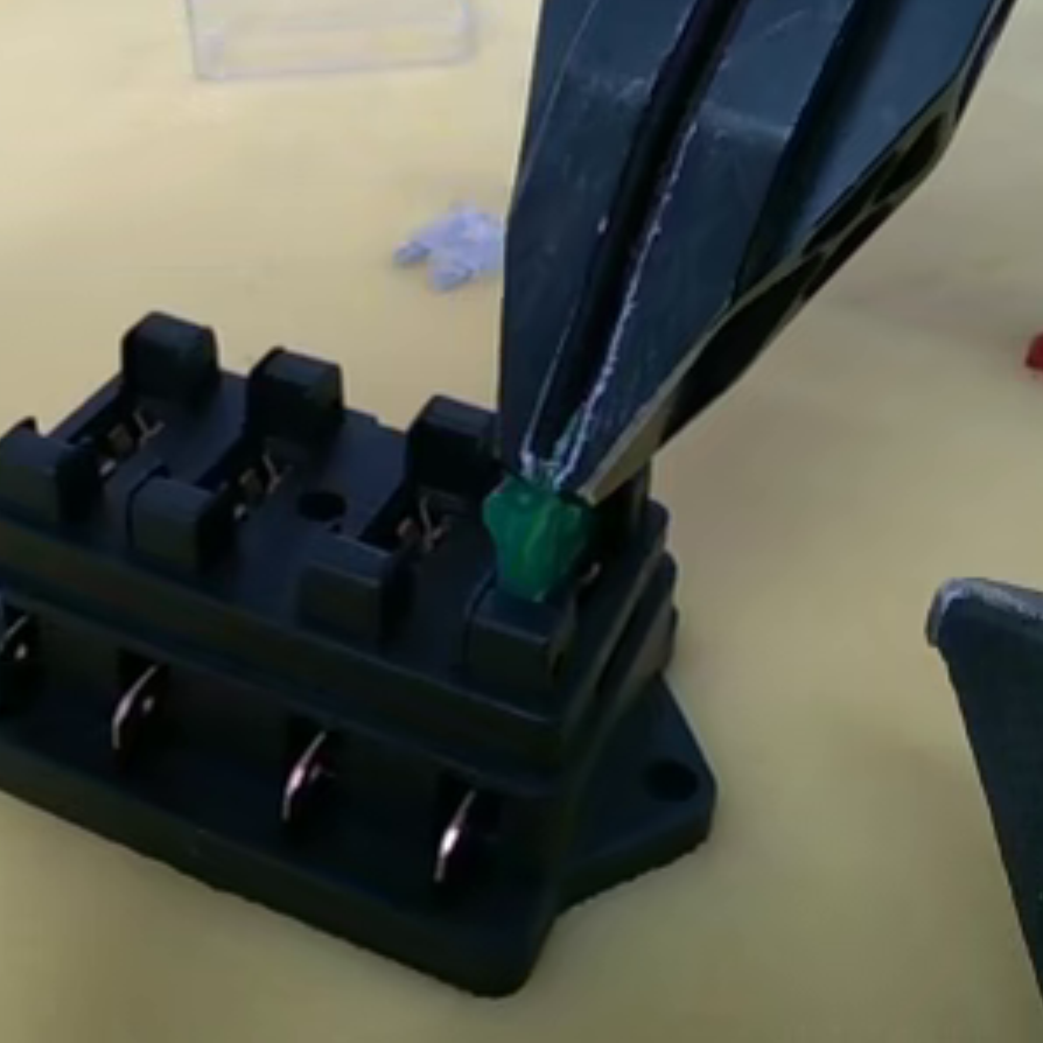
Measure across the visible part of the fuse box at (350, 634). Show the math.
True size ≈ 5.1 cm
Opposite edges: (244, 895), (447, 400)
Size in pixels = √((447 − 244)² + (895 − 400)²) = 535 px
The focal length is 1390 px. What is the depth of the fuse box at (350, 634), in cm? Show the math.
Depth = focal length × true size / size in pixels = 1390 × 5.1 / 535 = 13.3 cm
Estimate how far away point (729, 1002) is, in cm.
11.7
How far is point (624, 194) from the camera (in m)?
0.11
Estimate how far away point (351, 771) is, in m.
0.13
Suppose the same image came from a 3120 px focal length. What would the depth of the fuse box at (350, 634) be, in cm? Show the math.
Depth = focal length × true size / size in pixels = 3120 × 5.1 / 535 = 29.7 cm
